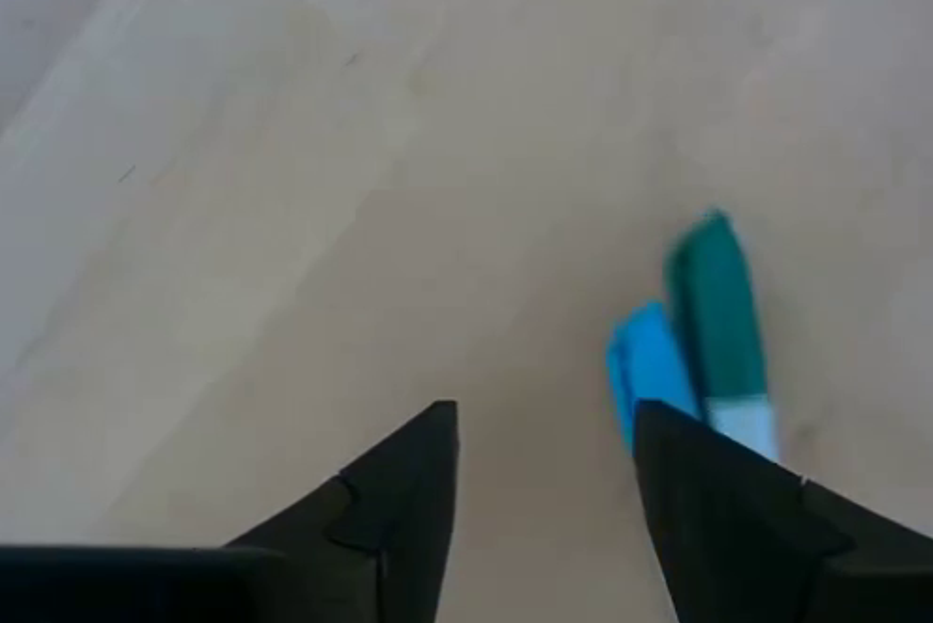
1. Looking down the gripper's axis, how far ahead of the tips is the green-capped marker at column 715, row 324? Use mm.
approx. 18 mm
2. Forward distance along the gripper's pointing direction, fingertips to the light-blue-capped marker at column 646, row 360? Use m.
approx. 0.017 m
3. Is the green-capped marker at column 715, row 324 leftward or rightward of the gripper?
right
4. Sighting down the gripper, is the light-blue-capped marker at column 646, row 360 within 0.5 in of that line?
no
